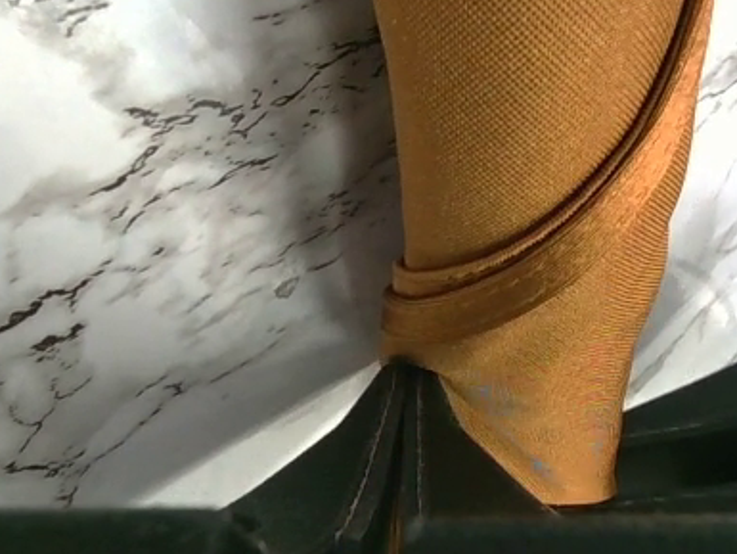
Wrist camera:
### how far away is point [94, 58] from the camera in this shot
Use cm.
Roughly 9.0 cm.

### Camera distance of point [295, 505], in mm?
Roughly 81 mm.

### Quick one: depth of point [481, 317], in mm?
Roughly 124 mm.

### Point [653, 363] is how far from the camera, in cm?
Roughly 27.8 cm.

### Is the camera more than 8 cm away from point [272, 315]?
Yes.

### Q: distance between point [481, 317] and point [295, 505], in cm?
Roughly 5.3 cm.

